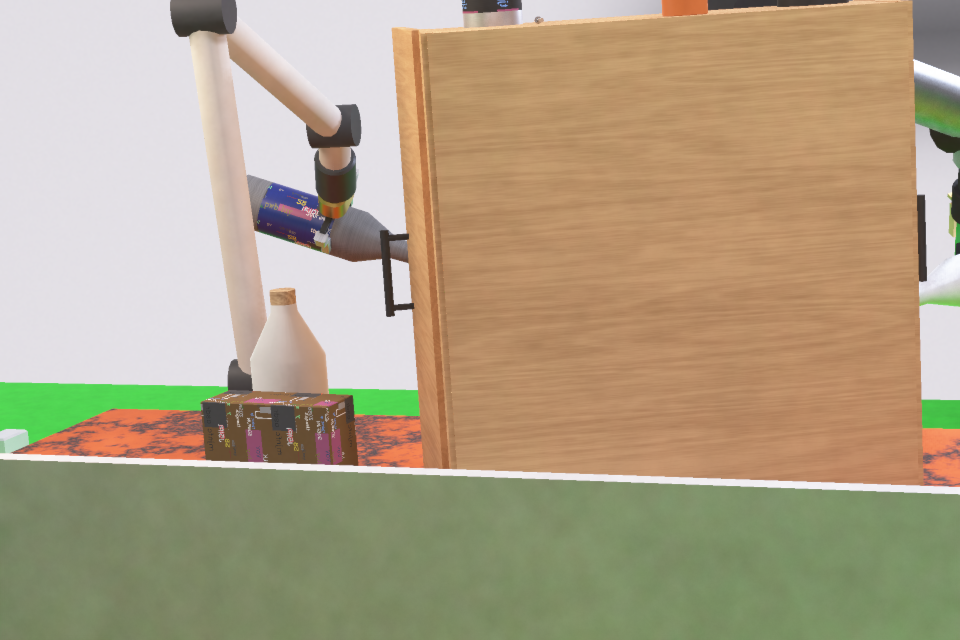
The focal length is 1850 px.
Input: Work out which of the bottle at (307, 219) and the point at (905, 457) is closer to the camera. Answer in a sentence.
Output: It looks like the point at (905, 457) is nearer.
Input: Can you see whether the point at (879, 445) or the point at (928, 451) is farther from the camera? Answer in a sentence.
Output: The more distant is the point at (928, 451).
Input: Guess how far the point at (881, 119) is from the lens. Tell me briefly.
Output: 188 centimeters.
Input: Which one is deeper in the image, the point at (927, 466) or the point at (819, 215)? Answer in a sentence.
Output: I'd go with the point at (927, 466).
